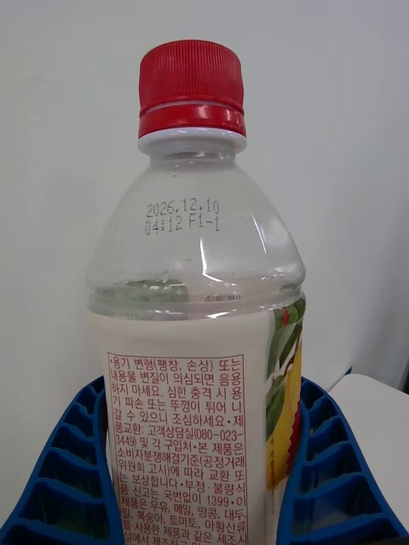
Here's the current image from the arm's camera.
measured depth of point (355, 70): 0.38 metres.
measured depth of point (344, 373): 0.66 metres.
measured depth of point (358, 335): 0.65 metres.
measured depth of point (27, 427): 0.23 metres.
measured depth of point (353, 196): 0.47 metres.
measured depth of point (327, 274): 0.49 metres.
